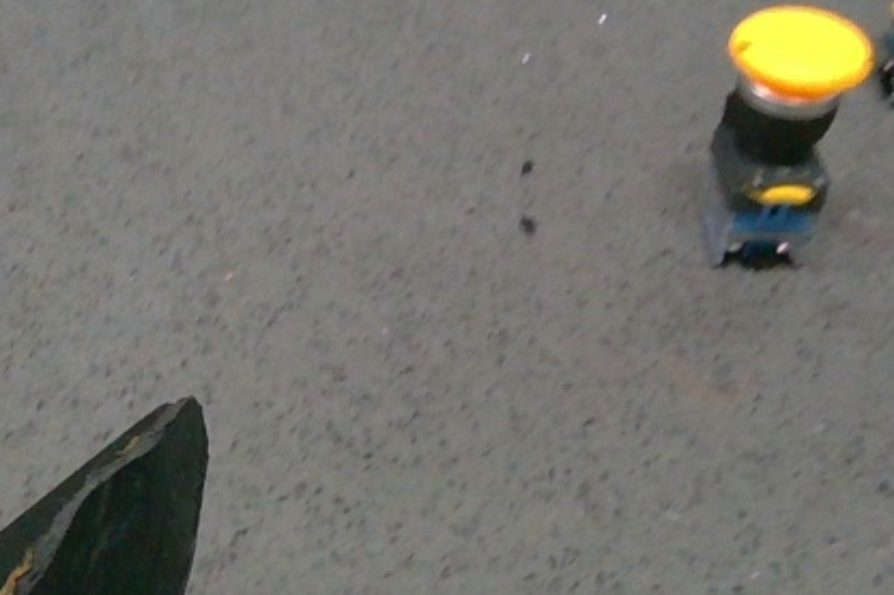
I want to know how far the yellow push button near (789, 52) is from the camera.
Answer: 235 mm
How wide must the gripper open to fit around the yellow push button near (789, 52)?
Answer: 38 mm
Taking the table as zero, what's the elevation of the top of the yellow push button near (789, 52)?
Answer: 74 mm
